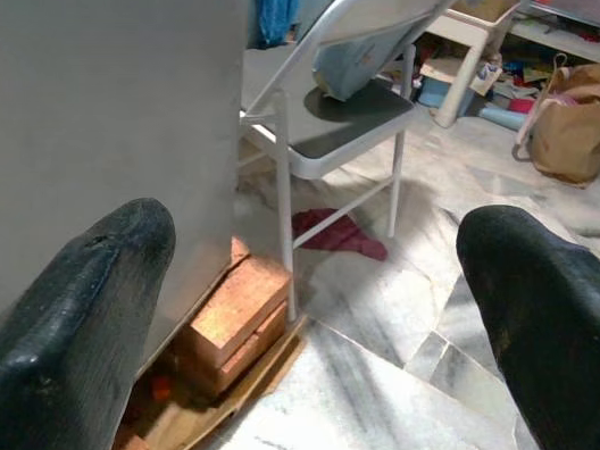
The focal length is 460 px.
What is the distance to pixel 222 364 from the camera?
2.489 feet

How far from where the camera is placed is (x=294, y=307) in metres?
0.977

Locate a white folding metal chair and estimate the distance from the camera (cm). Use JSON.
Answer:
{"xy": [374, 82], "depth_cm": 100.6}

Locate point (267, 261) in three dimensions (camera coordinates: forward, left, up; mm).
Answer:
(864, 63, -70)

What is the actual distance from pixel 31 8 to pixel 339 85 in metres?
0.638

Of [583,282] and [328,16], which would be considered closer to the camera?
[583,282]

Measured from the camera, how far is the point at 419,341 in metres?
1.024

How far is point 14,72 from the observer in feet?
0.951

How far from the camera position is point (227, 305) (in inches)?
30.83

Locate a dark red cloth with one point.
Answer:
[342,233]

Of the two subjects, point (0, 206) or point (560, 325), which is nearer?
point (560, 325)

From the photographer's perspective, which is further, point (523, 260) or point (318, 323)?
point (318, 323)

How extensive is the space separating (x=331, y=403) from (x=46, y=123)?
0.747 meters

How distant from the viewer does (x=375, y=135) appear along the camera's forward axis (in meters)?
0.904

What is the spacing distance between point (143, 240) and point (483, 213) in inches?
2.78

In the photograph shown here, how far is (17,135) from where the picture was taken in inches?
12.26

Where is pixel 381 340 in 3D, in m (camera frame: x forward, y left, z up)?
(1.010, -0.176, -0.252)

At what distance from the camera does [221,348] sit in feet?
2.388
